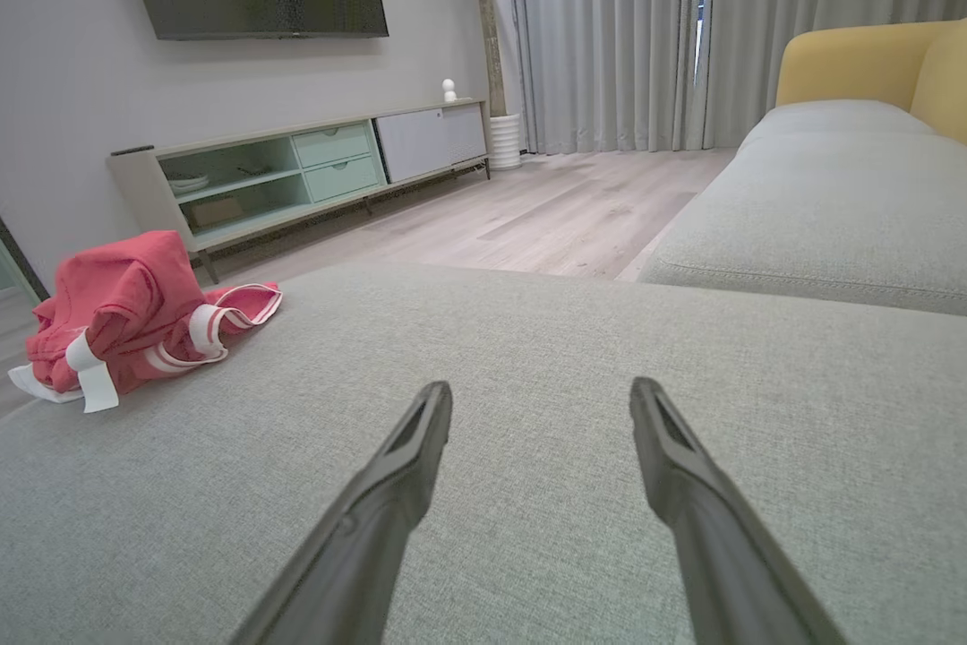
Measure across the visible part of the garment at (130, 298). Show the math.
Physical size ≈ 10.8 cm
Edges: (107, 244), (164, 378)
Size in pixels = √((164 − 107)² + (378 − 244)²) = 146 px
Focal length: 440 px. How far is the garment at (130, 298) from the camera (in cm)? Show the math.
Distance from the camera = focal length × physical size ÷ size in pixels = 440 × 10.8 ÷ 146 = 32.5 cm
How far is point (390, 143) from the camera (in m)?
2.254
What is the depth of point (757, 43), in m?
2.801
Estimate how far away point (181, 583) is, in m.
0.202
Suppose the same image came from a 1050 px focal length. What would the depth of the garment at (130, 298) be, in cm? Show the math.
Distance from the camera = focal length × physical size ÷ size in pixels = 1050 × 10.8 ÷ 146 = 77.7 cm
